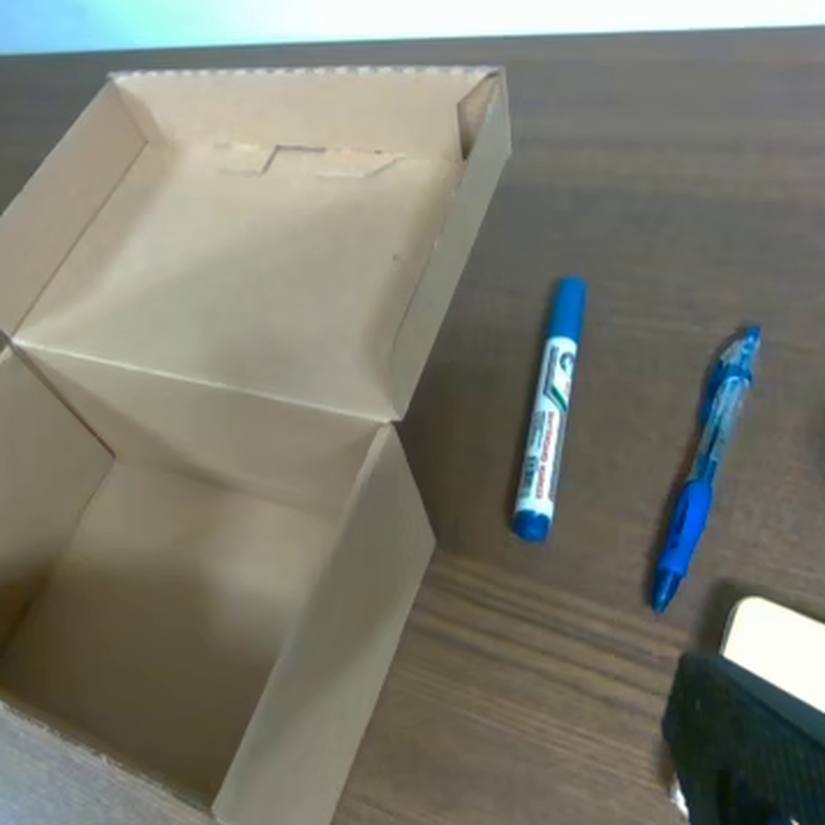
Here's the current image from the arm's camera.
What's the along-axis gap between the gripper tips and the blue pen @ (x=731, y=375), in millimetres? I'd say 235 millimetres.
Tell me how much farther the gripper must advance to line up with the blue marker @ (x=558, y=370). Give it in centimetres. The blue marker @ (x=558, y=370) is 25.4 centimetres ahead.
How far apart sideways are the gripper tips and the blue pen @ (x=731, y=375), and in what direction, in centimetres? Looks like 18.3 centimetres right.
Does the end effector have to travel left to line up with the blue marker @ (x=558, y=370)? No.
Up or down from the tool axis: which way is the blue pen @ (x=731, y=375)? Move down.
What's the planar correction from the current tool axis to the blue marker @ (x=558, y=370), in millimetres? Go 113 millimetres right and 59 millimetres down.
